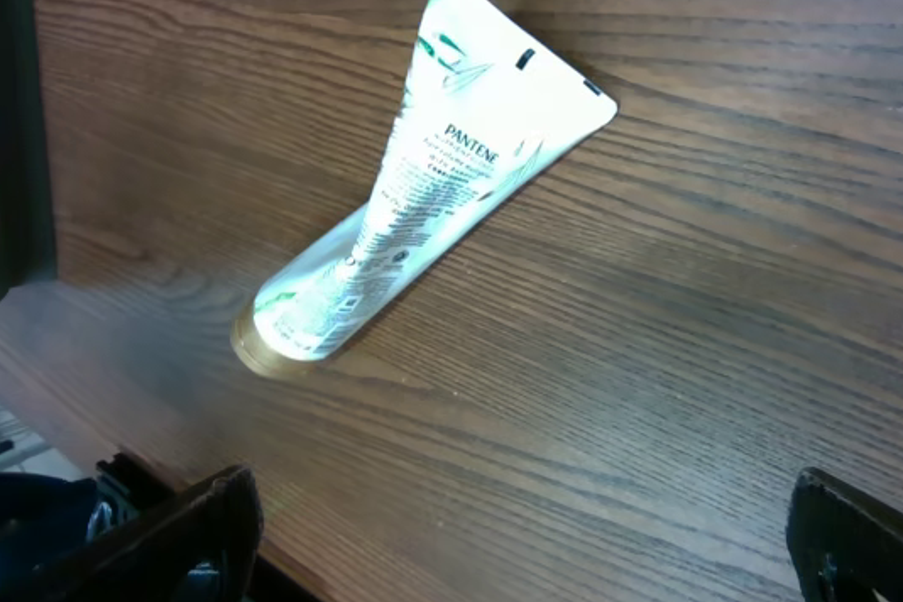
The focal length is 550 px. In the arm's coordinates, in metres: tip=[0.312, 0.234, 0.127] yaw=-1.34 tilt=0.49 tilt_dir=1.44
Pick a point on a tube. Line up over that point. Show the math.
Tube: at (501, 107)
Spot straight below the gripper: (680, 308)
Offset right in the picture ≈ -0.061 m
Offset up in the picture ≈ 0.073 m
Picture right, in the arm's axes = (cos(yaw), sin(yaw)) = (cos(-1.34), sin(-1.34)) = (0.229, -0.973)
Picture up, in the arm's axes = (-sin(yaw), cos(yaw)) = (0.973, 0.229)
Move = offset right · picture right + offset up · picture up = -0.061 · (0.229, -0.973) + 0.073 · (0.973, 0.229) = (0.057, 0.076) m
Target = tip + move = (0.312, 0.234) + (0.057, 0.076) = (0.369, 0.310) m
Length of the move = √(0.057² + 0.076²) = 0.095 m
Lined up to begin with (within 0.02 m)? 0.095 ≥ 0.02, so no
